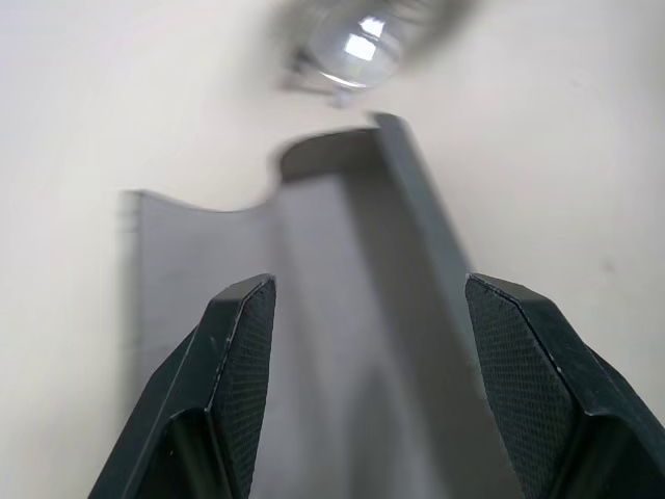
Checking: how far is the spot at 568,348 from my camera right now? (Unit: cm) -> Close to 6.6 centimeters.
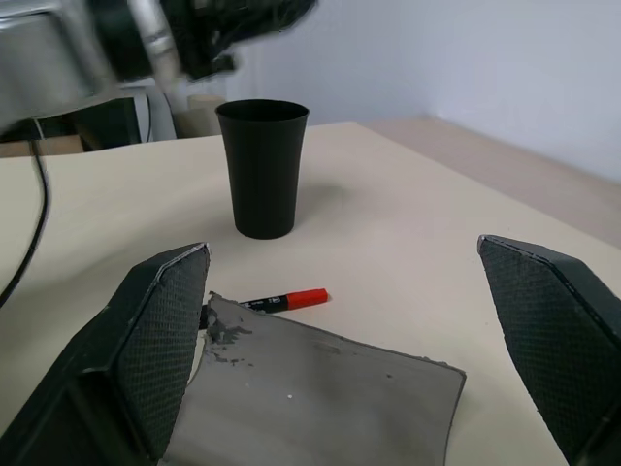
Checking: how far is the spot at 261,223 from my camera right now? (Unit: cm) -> Close to 36.1 centimeters.
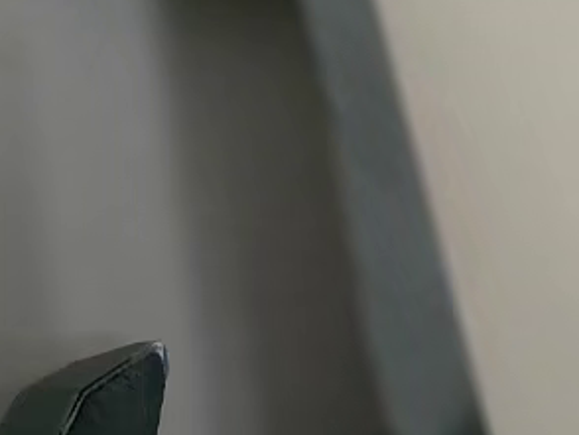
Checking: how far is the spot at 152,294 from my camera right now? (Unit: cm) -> Close to 12.6 centimeters.
